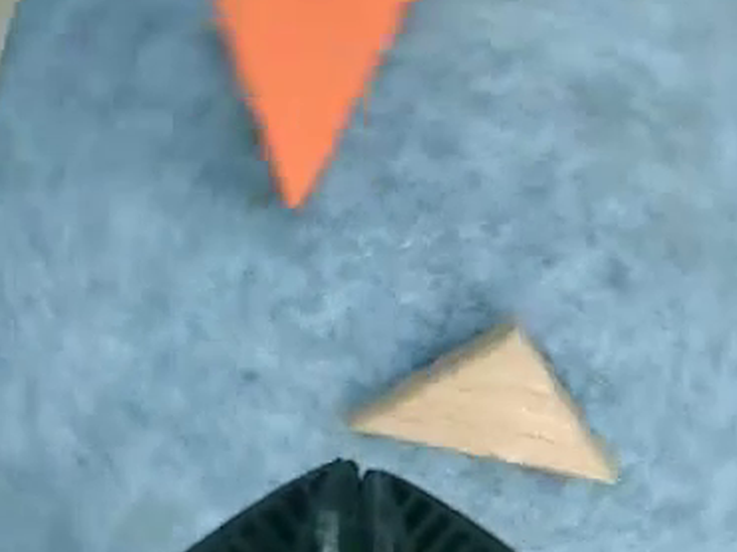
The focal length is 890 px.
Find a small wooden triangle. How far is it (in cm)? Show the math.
Pixel: (489, 400)
Edges: (481, 455), (507, 326)
Apparent size = √((507 − 481)² + (455 − 326)²) = 132 px
Physical size ≈ 2.4 cm
Distance from the camera = focal length × physical size / apparent size = 890 × 2.4 / 132 = 16.2 cm
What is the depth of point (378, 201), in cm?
15.1
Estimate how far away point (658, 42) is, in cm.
14.4
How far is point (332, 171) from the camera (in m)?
0.149
